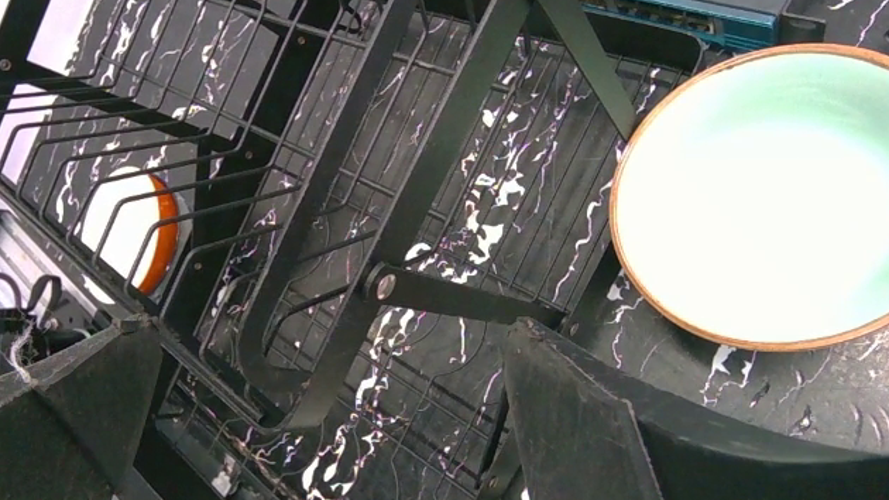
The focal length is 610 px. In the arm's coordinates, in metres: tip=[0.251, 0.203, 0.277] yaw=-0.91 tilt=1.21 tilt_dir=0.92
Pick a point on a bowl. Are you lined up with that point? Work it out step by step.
Bowl: pixel (783, 206)
Going straight down, the gripper lands at: (592, 376)
Gap right in the image ~ 0.103 m
Gap up in the image ~ 0.056 m
Image right, in the arm's axes = (cos(yaw), sin(yaw)) = (cos(-0.91), sin(-0.91)) = (0.614, -0.790)
Image up, in the arm's axes = (-sin(yaw), cos(yaw)) = (0.790, 0.614)
Move = gap right * image right + gap up * image up = 0.103 * (0.614, -0.790) + 0.056 * (0.790, 0.614) = (0.107, -0.047) m
New position = tip + move = (0.251, 0.203) + (0.107, -0.047) = (0.358, 0.156) m
Distance to move = sqrt(0.107**2 + (-0.047)**2) = 0.117 m
Lined up (within 0.02 m)? 0.117 >= 0.02, so no
